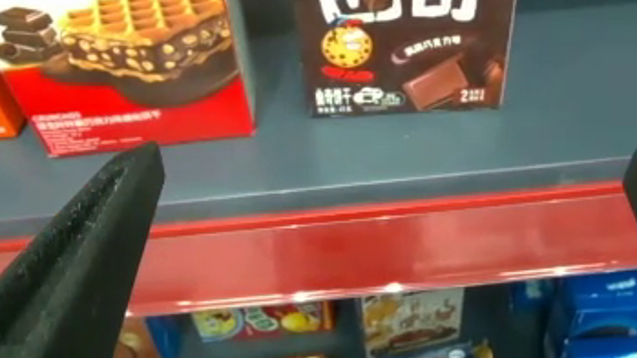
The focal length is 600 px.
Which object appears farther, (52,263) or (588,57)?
(588,57)

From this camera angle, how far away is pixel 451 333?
0.629 m

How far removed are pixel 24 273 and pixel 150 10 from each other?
0.164 m

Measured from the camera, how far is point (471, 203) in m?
0.245

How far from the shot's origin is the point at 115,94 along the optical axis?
0.841 feet

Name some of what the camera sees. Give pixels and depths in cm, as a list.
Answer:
- shelf [586, 81]: 28.5 cm

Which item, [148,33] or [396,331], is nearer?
[148,33]

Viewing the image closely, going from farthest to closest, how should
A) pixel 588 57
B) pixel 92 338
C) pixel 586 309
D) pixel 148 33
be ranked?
pixel 586 309, pixel 588 57, pixel 148 33, pixel 92 338

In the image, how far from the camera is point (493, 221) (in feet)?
0.809

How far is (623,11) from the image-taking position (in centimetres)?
32.4

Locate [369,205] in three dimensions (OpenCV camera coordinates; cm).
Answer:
(2.2, 1.1, 25.1)

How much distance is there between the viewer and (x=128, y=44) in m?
0.241

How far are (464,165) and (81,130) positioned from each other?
169mm

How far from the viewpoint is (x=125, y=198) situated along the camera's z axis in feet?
0.359

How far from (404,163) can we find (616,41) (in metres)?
0.145

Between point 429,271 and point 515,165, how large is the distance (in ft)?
0.189

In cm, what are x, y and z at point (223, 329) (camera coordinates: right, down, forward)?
(-10.2, 16.3, 64.3)

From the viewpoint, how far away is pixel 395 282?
249mm
